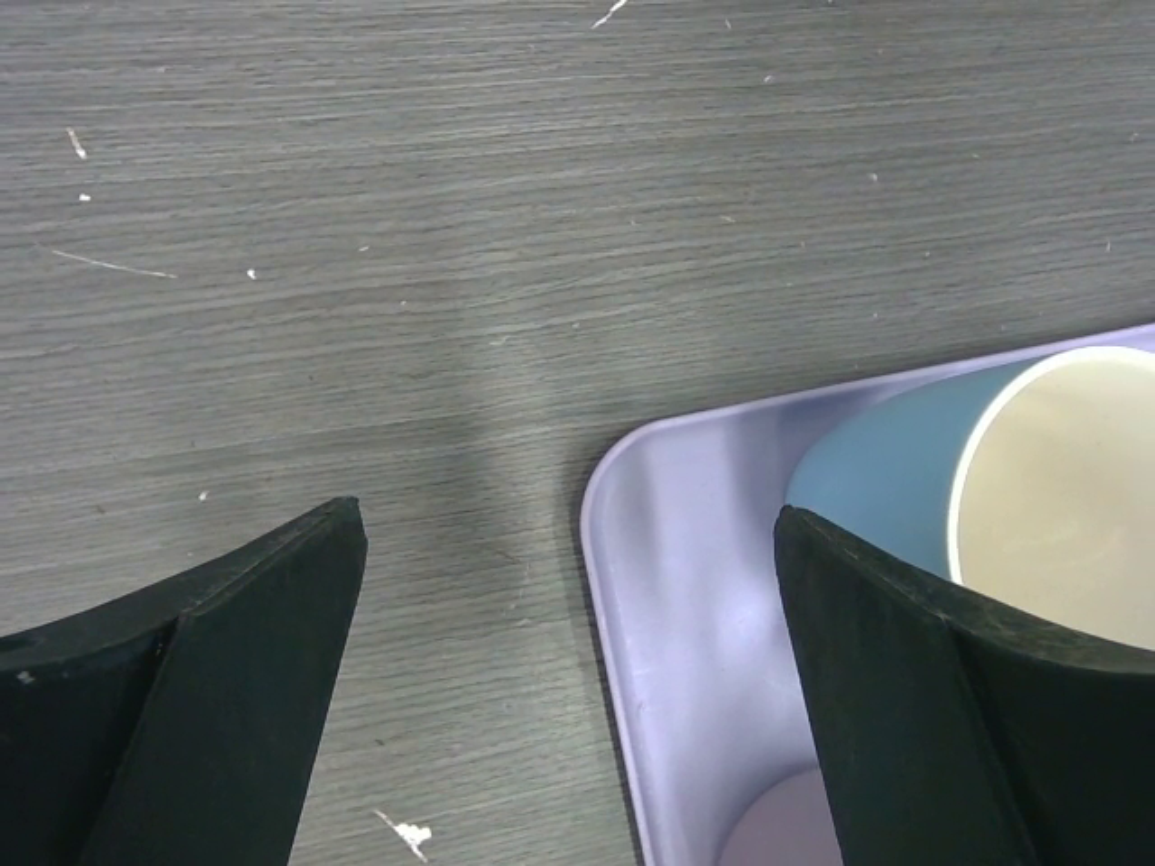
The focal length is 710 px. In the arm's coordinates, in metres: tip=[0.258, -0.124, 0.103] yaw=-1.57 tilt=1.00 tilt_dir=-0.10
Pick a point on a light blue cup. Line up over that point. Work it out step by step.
Light blue cup: pixel (883, 469)
Spot straight below the gripper: (525, 514)
Error right in the picture ≈ 0.082 m
Error up in the picture ≈ 0.012 m
Picture right, in the arm's axes = (cos(yaw), sin(yaw)) = (cos(-1.57), sin(-1.57)) = (0.001, -1.000)
Picture up, in the arm's axes = (-sin(yaw), cos(yaw)) = (1.000, 0.001)
Move = error right × picture right + error up × picture up = 0.082 × (0.001, -1.000) + 0.012 × (1.000, 0.001) = (0.012, -0.082) m
Goal = tip + move = (0.258, -0.124) + (0.012, -0.082) = (0.270, -0.206) m
Length of the move = √(0.012² + (-0.082)²) = 0.083 m
Lined up before moving (within 0.02 m)? 0.083 ≥ 0.02, so no
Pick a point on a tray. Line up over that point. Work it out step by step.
Tray: pixel (670, 594)
Spot straight below the gripper: (525, 514)
Error right in the picture ≈ 0.050 m
Error up in the picture ≈ -0.026 m
Picture right, in the arm's axes = (cos(yaw), sin(yaw)) = (cos(-1.57), sin(-1.57)) = (0.001, -1.000)
Picture up, in the arm's axes = (-sin(yaw), cos(yaw)) = (1.000, 0.001)
Move = error right × picture right + error up × picture up = 0.050 × (0.001, -1.000) + (-0.026) × (1.000, 0.001) = (-0.026, -0.050) m
Goal = tip + move = (0.258, -0.124) + (-0.026, -0.050) = (0.232, -0.174) m
Length of the move = √((-0.026)² + (-0.050)²) = 0.056 m
Lined up before moving (within 0.02 m)? 0.056 ≥ 0.02, so no
